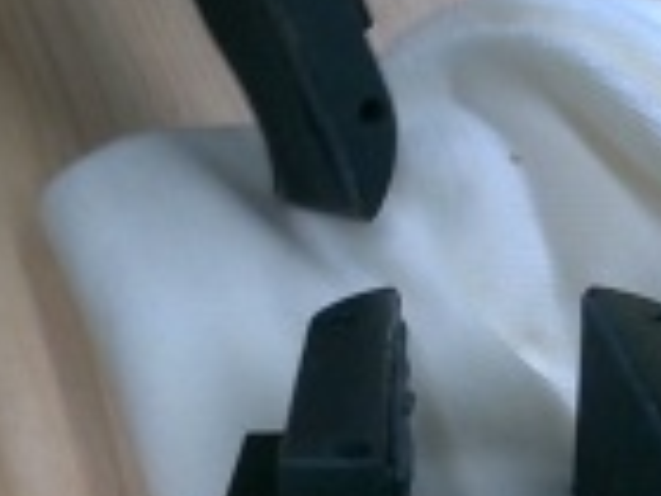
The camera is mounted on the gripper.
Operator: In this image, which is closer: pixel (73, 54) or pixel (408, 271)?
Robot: Going with pixel (408, 271).
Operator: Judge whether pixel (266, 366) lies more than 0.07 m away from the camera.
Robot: Yes
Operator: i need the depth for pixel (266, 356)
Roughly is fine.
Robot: The depth is 0.10 m.
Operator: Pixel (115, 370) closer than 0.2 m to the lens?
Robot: Yes
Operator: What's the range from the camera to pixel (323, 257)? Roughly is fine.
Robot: The depth is 0.11 m.
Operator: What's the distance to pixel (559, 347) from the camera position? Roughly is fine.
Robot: Roughly 0.10 m from the viewpoint.
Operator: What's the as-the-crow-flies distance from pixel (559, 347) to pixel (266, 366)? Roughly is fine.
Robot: About 0.03 m apart.
